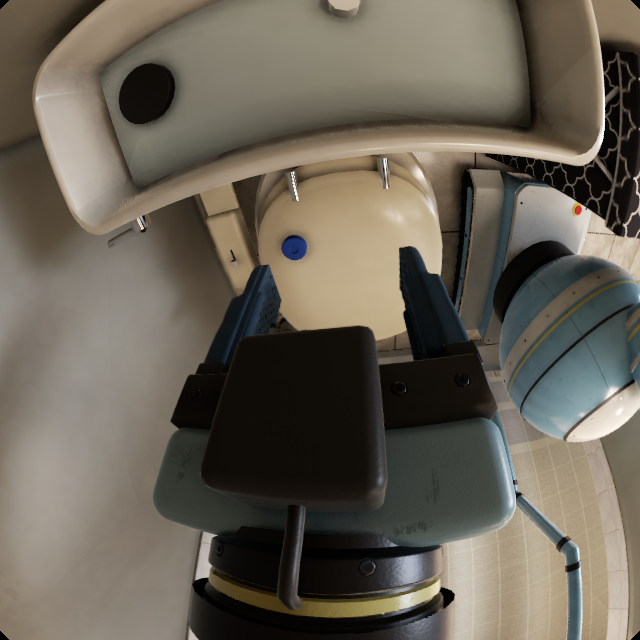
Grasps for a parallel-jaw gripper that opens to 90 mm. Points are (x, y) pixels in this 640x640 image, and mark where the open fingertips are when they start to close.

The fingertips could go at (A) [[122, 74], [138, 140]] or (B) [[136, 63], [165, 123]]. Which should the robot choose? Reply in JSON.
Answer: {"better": "B", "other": "slips"}

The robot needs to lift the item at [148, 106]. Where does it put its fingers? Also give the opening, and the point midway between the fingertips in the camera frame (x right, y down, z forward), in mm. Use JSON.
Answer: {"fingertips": [[137, 128], [162, 58]], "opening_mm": 76, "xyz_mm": [-162, -213, 151]}

